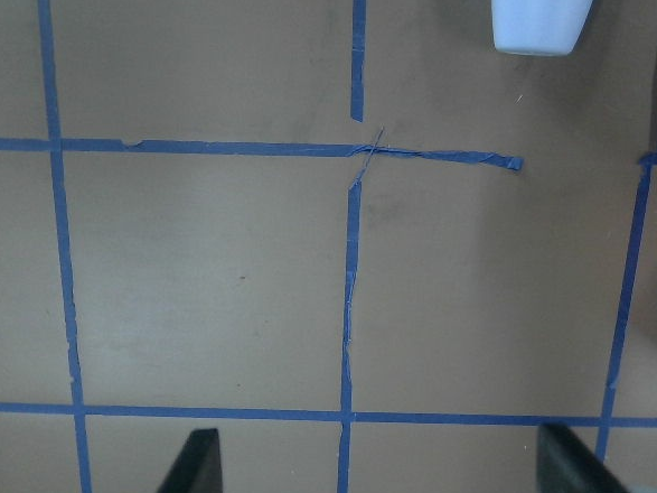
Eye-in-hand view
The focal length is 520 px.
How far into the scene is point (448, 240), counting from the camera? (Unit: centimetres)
The depth is 43.2 cm.
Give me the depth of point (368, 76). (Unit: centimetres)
The depth is 40.5 cm.
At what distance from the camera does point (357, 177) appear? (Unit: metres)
Estimated at 0.422 m.
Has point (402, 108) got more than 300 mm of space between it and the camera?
Yes.
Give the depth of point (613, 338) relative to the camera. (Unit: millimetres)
Its depth is about 447 mm.
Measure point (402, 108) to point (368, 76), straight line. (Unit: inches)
My estimate is 1.4 in.
